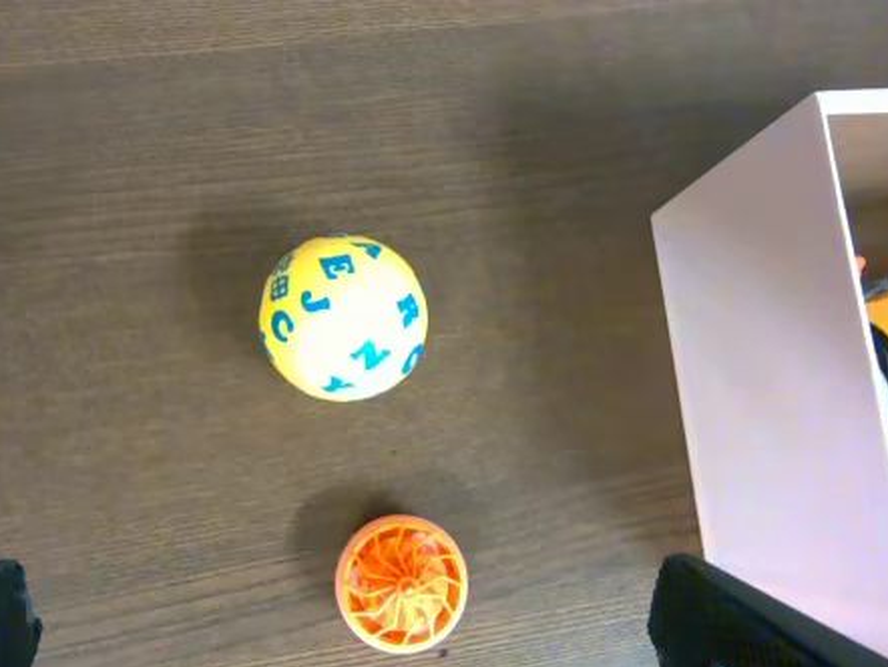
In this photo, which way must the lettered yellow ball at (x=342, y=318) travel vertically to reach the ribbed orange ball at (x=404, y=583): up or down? down
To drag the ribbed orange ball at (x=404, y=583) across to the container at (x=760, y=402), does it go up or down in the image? up
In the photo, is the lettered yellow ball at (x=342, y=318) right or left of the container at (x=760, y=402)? left
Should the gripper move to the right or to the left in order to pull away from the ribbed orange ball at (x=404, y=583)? left
